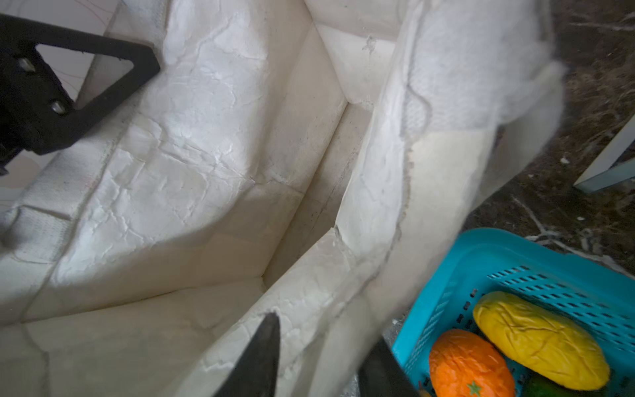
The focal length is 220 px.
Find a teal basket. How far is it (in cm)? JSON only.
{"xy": [492, 261], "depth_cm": 19.1}
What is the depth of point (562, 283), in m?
0.154
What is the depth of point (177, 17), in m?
0.154
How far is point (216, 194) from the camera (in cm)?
23.0
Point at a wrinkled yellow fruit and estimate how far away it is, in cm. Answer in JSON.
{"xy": [536, 336], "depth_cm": 18.0}
